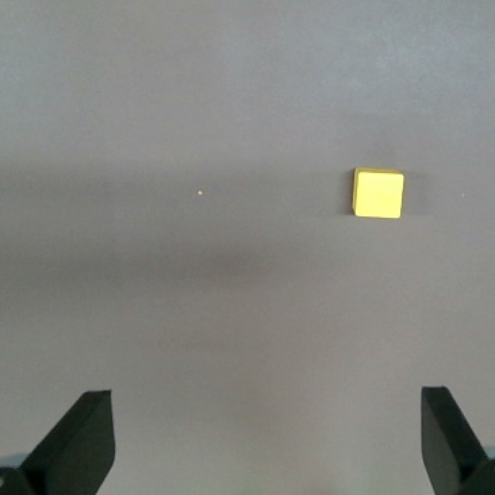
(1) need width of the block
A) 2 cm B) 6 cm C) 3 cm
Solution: B
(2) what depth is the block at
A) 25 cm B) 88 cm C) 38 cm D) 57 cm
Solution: D
